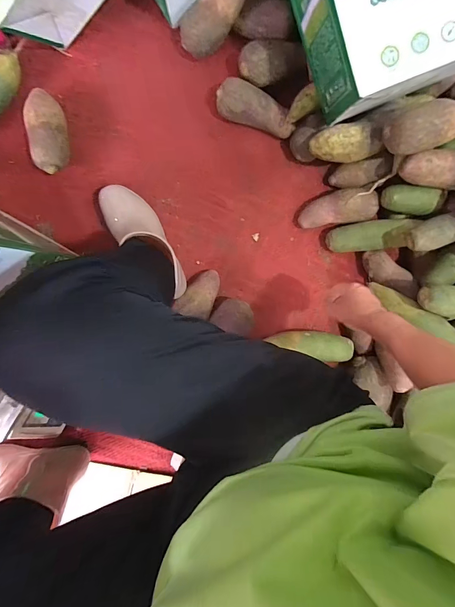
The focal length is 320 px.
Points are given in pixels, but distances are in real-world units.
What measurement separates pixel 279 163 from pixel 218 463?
577mm

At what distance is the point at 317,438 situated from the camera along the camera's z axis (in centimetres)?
30.7

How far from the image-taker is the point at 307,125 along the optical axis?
0.631 meters

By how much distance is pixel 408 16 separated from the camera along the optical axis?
430 millimetres

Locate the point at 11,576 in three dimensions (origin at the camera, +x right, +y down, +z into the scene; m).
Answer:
(-0.284, 0.357, 0.424)

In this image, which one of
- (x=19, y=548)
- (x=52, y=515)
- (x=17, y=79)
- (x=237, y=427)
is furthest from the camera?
(x=17, y=79)

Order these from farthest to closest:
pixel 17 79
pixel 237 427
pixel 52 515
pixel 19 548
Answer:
pixel 17 79
pixel 52 515
pixel 19 548
pixel 237 427

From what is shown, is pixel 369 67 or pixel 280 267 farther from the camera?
pixel 280 267

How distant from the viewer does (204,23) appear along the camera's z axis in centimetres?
56.2

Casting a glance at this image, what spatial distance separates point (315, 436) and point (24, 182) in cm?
66.9

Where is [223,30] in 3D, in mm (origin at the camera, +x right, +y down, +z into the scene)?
(-8, -517, 581)

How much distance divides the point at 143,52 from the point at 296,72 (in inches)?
12.30

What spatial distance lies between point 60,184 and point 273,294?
48.9 cm

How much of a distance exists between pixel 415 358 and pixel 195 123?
0.594m

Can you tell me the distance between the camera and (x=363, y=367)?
684 mm

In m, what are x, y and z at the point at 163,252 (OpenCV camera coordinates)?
(-0.094, -0.074, 0.460)

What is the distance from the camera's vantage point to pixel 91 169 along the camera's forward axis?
615mm

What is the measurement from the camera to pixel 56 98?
22.95 inches

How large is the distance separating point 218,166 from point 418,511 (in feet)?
2.130

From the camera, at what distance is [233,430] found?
35.2 cm

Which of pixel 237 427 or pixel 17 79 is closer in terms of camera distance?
pixel 237 427

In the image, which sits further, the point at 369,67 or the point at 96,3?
the point at 96,3

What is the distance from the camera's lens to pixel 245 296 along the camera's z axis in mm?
699
